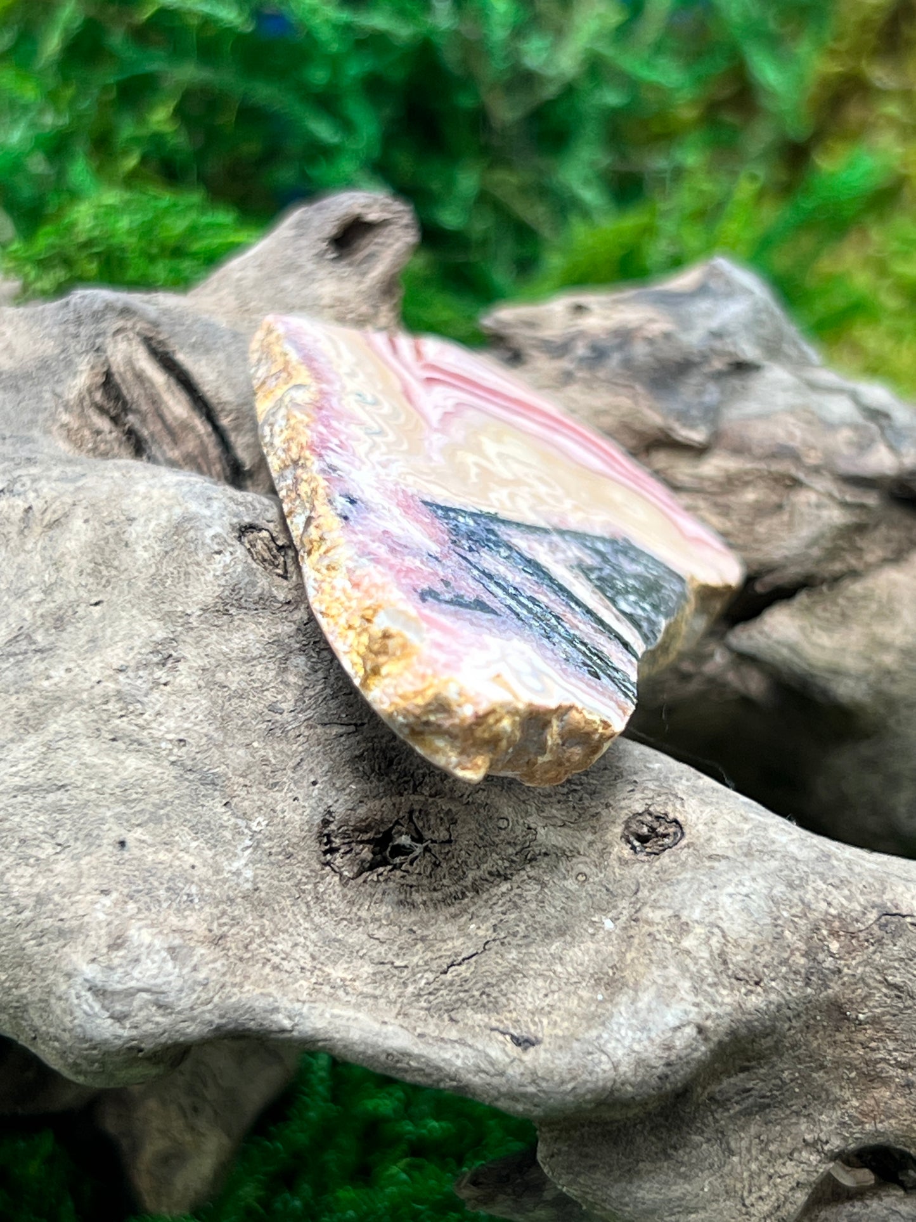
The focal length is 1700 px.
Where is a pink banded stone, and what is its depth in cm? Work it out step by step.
Pixel: (477, 548)
Endpoints: (260, 331), (631, 713)
Span in the image = √((631 − 260)² + (713 − 331)²) = 533 px
Physical span ≈ 4.2 cm
Distance = focal length × physical span / span in the image = 1700 × 4.2 / 533 = 13.4 cm
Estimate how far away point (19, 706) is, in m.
0.127
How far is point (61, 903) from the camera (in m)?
0.116
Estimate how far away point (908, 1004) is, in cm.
12.7
